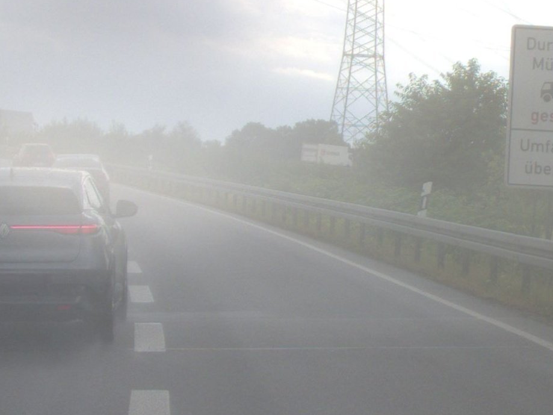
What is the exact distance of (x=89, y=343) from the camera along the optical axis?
16.1 metres

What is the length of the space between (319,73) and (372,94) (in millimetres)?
820

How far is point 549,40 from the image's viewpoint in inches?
1153

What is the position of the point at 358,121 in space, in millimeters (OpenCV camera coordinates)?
(1183, -1230, 29580)

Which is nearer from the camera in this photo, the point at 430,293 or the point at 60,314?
the point at 60,314

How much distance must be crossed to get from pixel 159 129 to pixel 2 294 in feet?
5.80

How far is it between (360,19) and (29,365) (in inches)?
562

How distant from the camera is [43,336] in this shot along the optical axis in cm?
1612

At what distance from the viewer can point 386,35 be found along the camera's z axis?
29430mm

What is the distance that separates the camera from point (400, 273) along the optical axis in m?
29.1

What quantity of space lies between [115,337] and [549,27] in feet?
47.7

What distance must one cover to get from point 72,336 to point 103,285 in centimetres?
47

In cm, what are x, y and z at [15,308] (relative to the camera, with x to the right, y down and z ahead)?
(-203, 78, 1608)

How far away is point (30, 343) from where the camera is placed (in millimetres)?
16072

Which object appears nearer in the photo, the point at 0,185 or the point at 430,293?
the point at 0,185

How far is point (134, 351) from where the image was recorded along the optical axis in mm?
16630

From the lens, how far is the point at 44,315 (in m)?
16.1

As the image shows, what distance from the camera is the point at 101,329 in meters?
16.2

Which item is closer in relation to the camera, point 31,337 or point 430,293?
point 31,337

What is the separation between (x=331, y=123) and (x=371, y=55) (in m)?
1.12

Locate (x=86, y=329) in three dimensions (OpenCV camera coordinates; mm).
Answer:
(-1487, 948, 16174)
